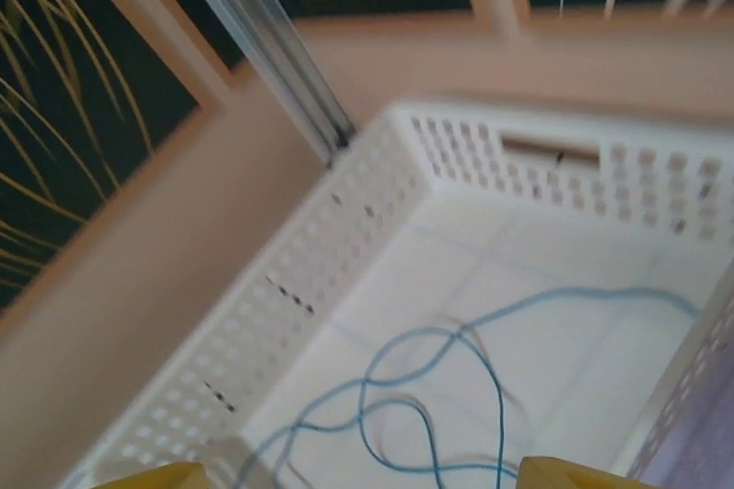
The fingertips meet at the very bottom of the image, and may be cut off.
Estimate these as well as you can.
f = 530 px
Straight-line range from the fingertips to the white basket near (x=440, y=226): 331 millimeters.
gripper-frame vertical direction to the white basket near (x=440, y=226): Down.
